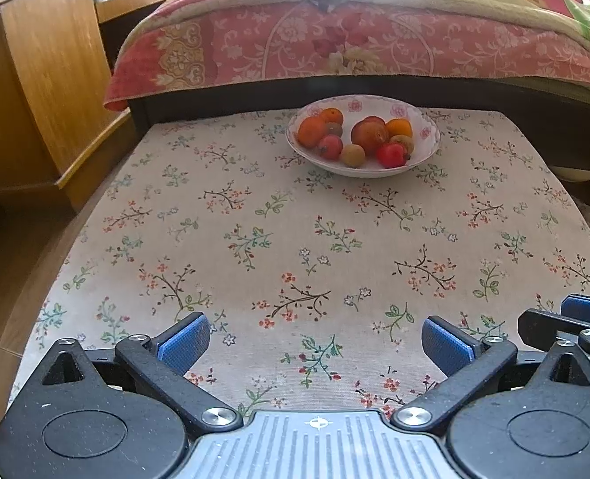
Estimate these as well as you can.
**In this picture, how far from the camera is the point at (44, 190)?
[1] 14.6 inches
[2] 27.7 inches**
[2]

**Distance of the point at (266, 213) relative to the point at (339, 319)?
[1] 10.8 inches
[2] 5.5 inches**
[2]

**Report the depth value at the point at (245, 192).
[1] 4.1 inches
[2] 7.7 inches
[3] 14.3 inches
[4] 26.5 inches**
[3]

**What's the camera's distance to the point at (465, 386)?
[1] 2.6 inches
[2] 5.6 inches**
[1]

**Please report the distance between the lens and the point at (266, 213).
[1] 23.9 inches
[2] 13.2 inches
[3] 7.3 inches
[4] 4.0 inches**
[2]

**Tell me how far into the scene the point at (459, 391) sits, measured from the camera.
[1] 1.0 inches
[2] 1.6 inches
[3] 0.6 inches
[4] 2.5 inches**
[4]

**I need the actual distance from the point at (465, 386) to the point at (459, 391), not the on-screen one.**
0.1 inches.

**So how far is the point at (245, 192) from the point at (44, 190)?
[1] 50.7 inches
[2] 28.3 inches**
[2]

